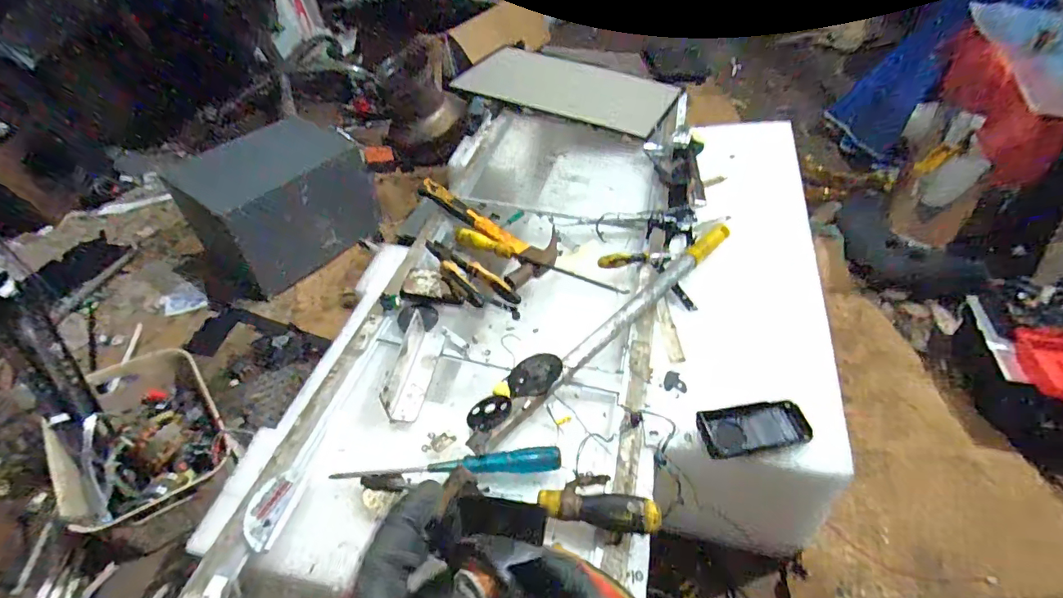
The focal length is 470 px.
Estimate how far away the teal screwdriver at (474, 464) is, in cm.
50.7
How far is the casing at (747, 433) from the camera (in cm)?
54.3
